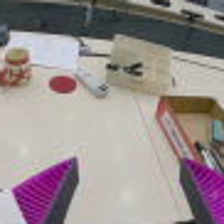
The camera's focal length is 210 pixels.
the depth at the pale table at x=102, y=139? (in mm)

553 millimetres

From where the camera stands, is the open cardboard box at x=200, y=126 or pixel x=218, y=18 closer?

the open cardboard box at x=200, y=126

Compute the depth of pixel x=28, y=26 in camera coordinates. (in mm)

2049 millimetres

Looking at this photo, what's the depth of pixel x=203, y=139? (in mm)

623 millimetres

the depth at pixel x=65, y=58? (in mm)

788 millimetres

